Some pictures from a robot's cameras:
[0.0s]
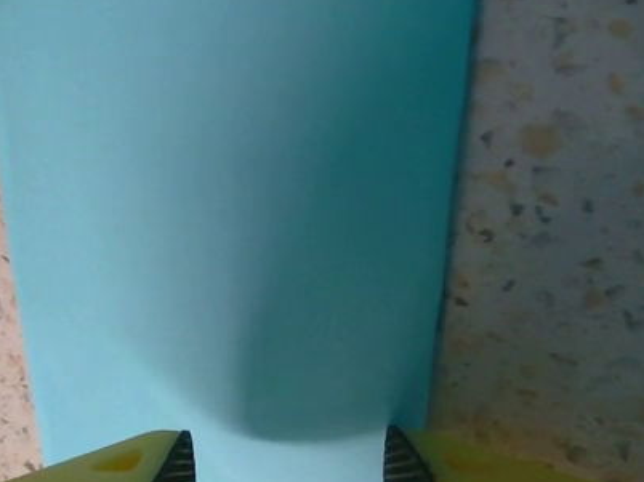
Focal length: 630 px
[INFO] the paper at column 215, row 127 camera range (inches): 3.9
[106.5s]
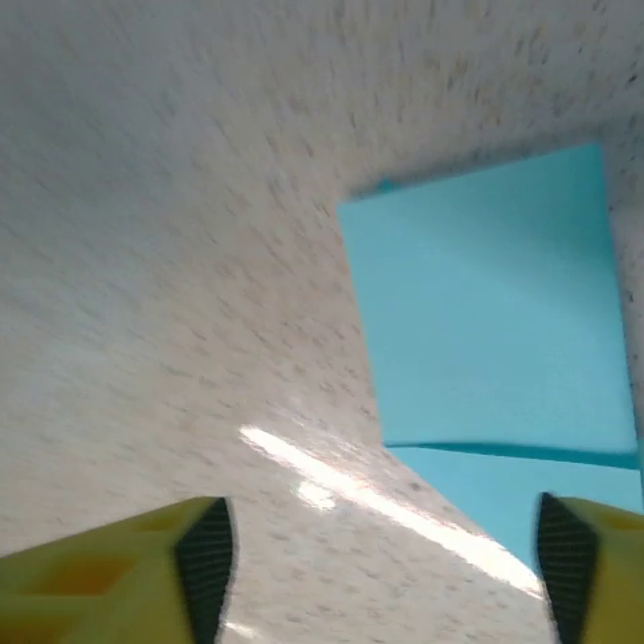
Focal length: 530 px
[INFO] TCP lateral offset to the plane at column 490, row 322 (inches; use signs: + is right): +1.6
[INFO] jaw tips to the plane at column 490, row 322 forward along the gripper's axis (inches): 4.4
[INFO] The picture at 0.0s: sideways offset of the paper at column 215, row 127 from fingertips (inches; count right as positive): -0.5
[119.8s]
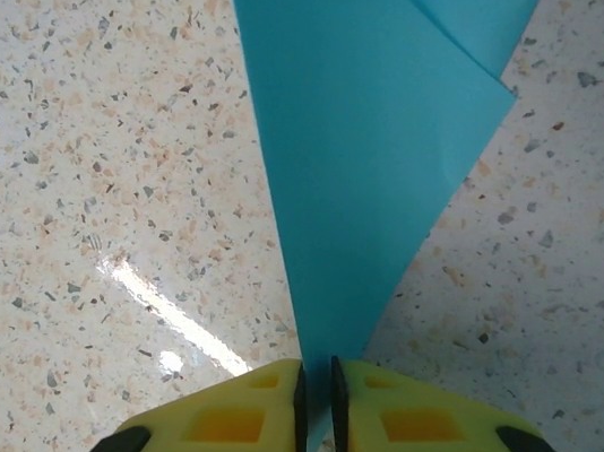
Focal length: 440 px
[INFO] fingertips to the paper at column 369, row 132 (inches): 2.3
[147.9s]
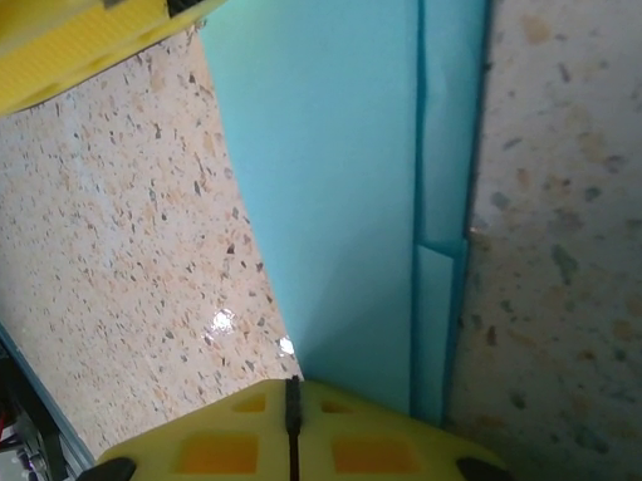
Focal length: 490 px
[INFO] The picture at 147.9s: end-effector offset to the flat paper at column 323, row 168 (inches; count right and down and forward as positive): +0.2, -1.8, +0.2
